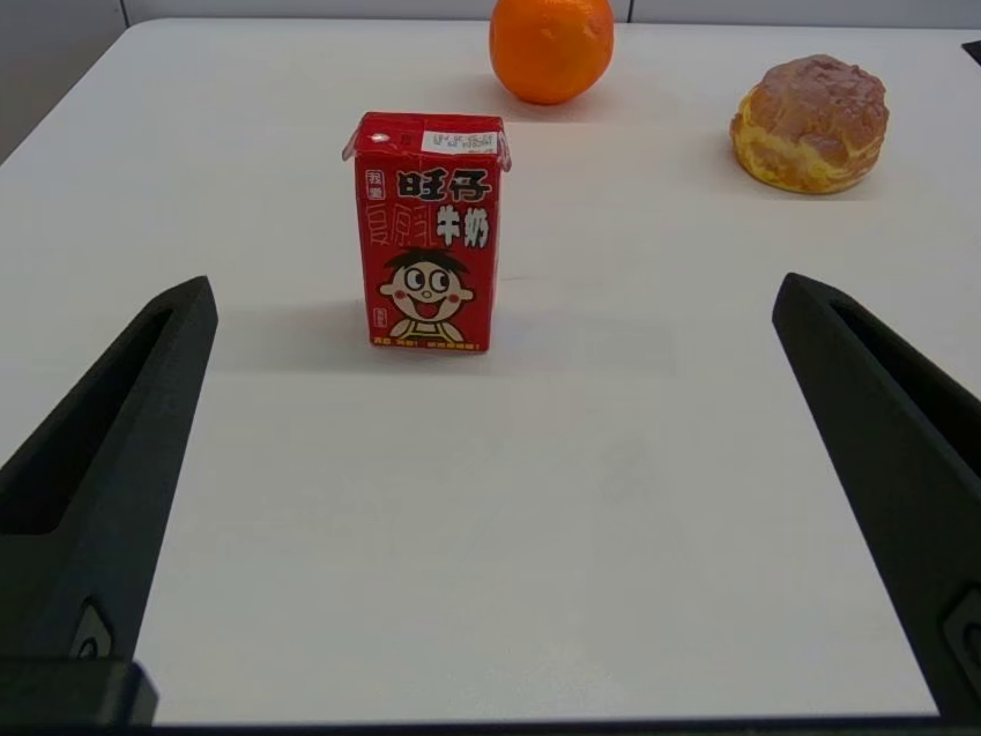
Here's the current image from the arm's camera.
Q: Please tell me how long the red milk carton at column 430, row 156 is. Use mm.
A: 88 mm end to end.
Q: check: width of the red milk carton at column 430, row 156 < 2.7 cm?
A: No
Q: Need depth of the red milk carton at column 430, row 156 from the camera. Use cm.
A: Estimated at 24.4 cm.
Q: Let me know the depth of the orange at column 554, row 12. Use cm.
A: It's 42.3 cm away.
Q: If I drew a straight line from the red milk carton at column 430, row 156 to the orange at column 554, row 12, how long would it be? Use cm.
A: roughly 22.8 cm
